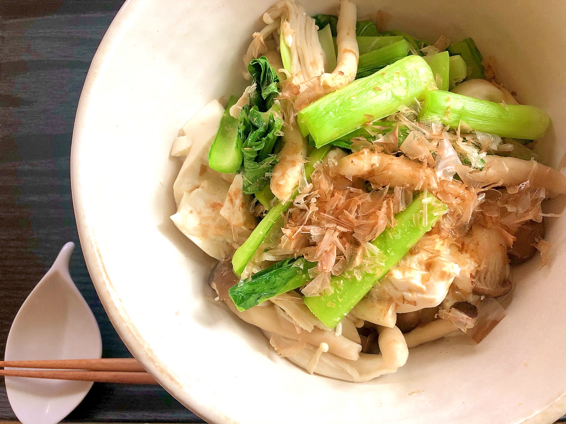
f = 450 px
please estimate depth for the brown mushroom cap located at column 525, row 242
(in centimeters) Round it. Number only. 15
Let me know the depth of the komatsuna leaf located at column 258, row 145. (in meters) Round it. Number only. 0.14
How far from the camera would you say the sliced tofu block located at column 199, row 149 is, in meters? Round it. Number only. 0.15
